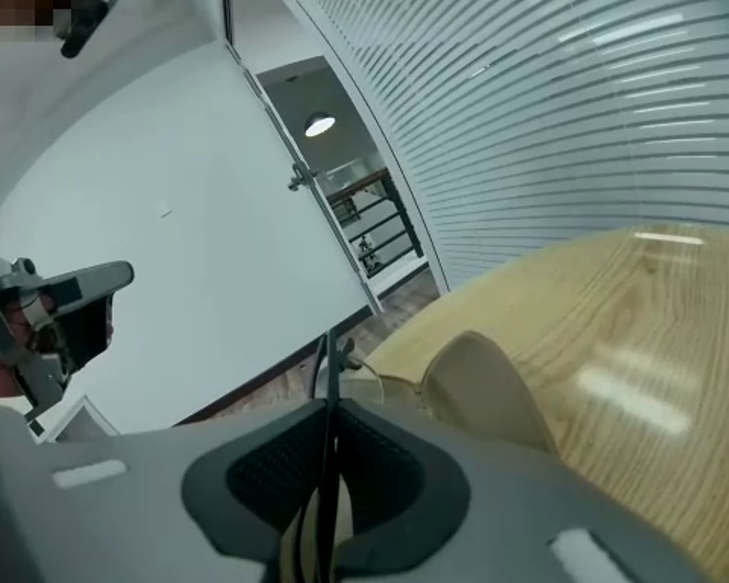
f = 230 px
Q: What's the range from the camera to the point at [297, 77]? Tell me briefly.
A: 1.96 m or so.
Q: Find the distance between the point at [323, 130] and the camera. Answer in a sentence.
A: The camera is 2.88 m from the point at [323, 130].
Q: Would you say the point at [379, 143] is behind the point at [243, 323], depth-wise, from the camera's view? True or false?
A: False.
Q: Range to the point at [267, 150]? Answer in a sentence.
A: It's roughly 1.28 m from the lens.
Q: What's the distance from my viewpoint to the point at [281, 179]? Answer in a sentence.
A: That's 1.35 m.
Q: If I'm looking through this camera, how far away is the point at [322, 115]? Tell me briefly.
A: Maybe 2.69 m.
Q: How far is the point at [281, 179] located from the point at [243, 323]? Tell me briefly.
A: Just about 1.02 m.
